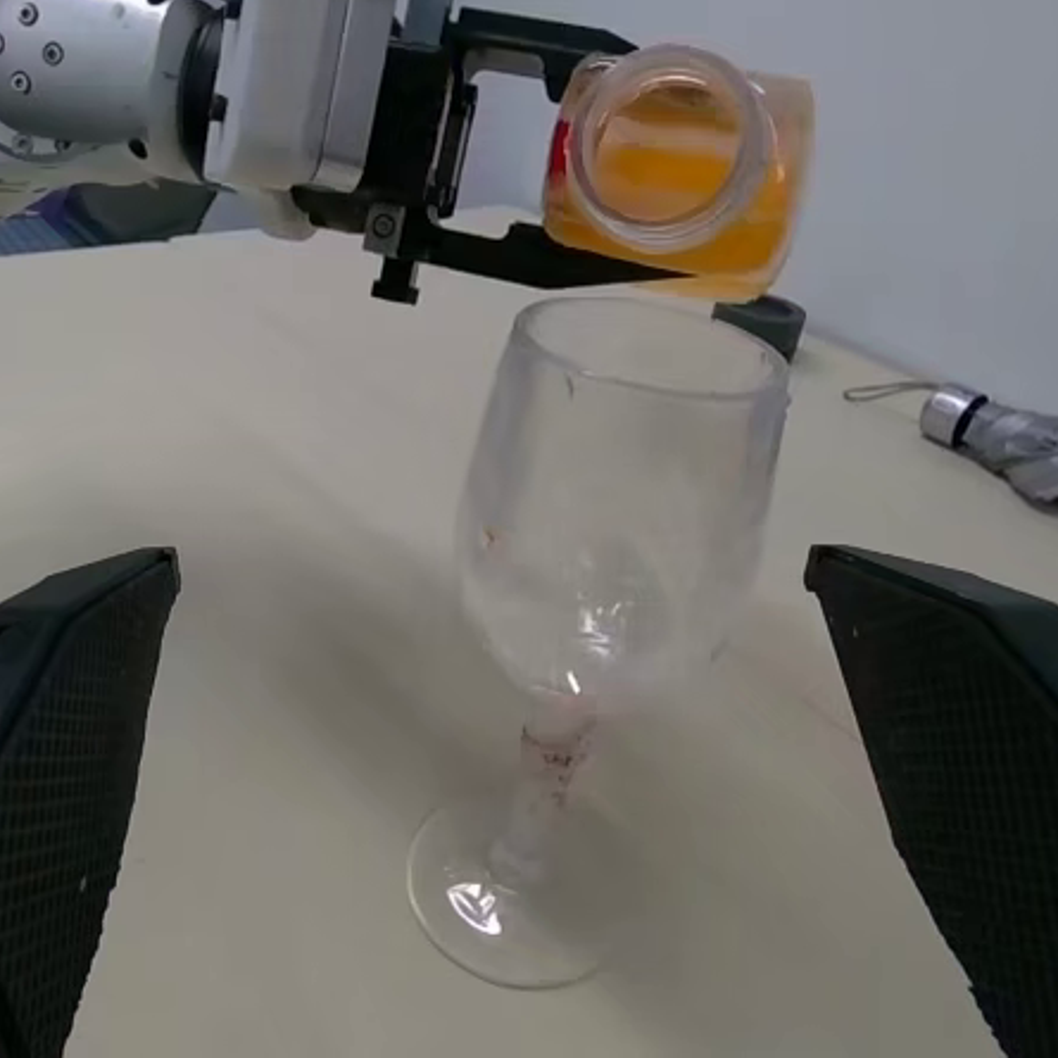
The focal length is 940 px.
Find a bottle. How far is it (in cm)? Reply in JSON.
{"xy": [683, 153], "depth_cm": 20.6}
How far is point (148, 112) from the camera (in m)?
0.25
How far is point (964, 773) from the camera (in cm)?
7.6
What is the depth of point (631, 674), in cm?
21.5
